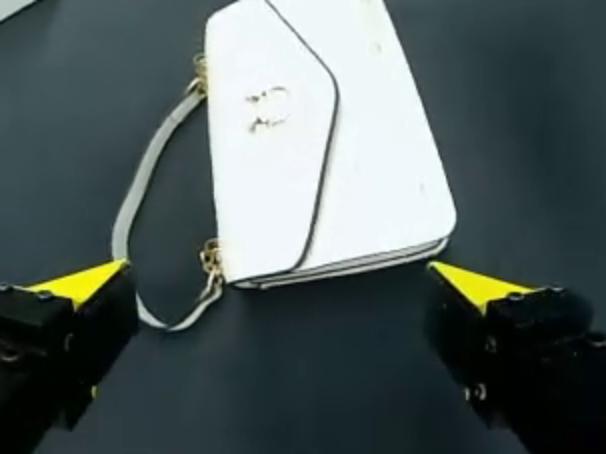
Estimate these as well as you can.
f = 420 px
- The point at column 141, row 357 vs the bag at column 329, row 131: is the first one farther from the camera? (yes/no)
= yes
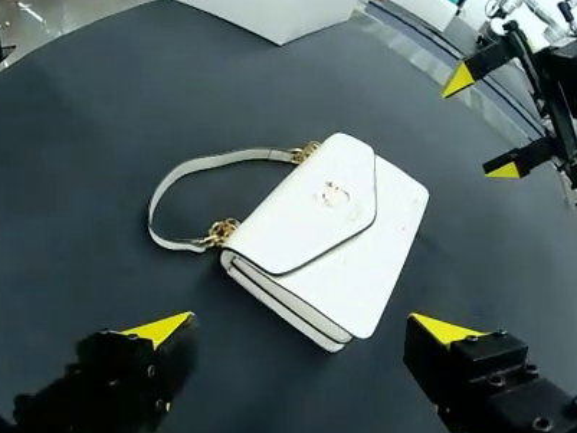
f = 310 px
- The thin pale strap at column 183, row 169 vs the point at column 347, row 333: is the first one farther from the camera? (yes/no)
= yes
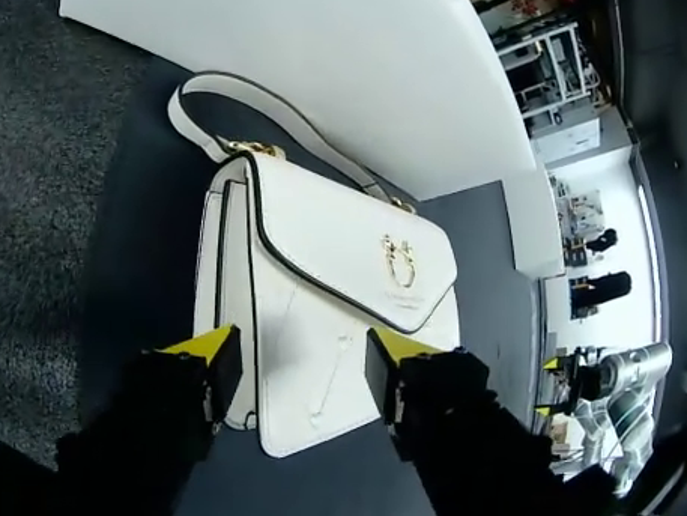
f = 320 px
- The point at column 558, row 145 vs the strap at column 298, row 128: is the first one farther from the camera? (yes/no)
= yes
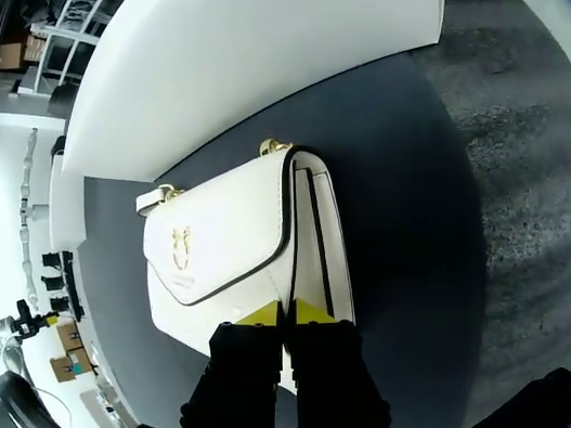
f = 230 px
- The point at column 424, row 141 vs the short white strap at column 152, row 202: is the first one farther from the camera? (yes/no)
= no
